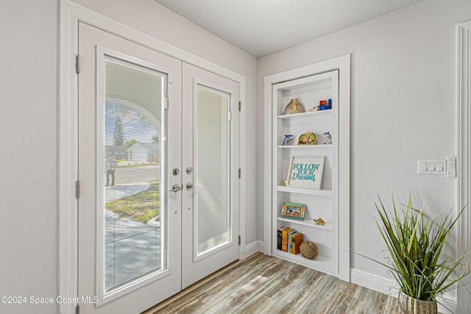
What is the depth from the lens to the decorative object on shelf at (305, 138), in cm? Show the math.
Opposite edges: (298, 139), (316, 139)
True size parallel to the image plane ≈ 21.3 cm
Size in the image = 316 - 298 = 18 px
Focal length ≈ 230 px
Distance from the camera = focal length * true size / size in the image = 230 * 21.3 / 18 = 272.2 cm
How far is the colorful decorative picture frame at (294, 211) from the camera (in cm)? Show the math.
Opposite edges: (281, 209), (304, 212)
True size parallel to the image plane ≈ 28.9 cm
Size in the image = sqrt((304 - 281)^2 + (212 - 209)^2) = 23 px
Distance from the camera = focal length * true size / size in the image = 230 * 28.9 / 23 = 289.0 cm
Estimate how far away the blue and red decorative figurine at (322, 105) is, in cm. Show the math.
Opposite edges: (309, 109), (332, 106)
True size parallel to the image plane ≈ 25.3 cm
Size in the image = sqrt((332 - 309)^2 + (109 - 106)^2) = 23 px
Distance from the camera = focal length * true size / size in the image = 230 * 25.3 / 23 = 253.0 cm
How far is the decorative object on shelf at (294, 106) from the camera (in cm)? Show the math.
Opposite edges: (283, 110), (305, 110)
True size parallel to the image plane ≈ 26.4 cm
Size in the image = 305 - 283 = 22 px
Distance from the camera = focal length * true size / size in the image = 230 * 26.4 / 22 = 276.0 cm
